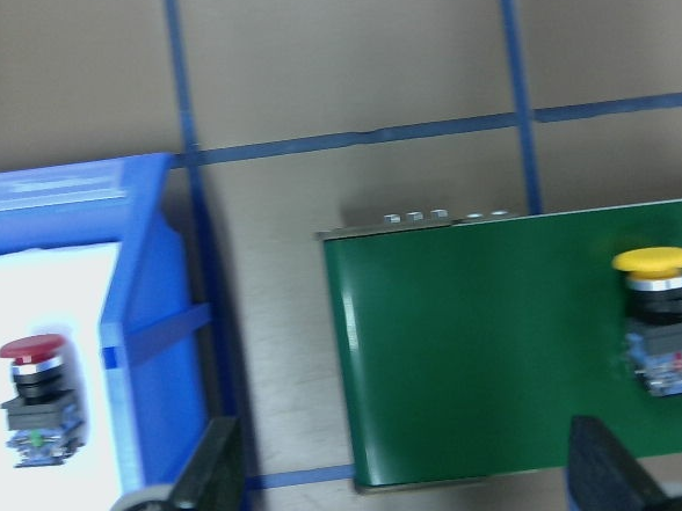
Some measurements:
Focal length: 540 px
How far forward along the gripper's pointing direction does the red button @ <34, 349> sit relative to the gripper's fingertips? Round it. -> About 16 centimeters.
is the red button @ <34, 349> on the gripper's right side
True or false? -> false
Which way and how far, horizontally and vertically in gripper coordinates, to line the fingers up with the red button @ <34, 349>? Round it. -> Left by 22 centimeters and down by 3 centimeters.
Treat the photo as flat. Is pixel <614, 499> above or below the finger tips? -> Below.
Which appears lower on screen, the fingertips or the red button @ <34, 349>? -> The fingertips.
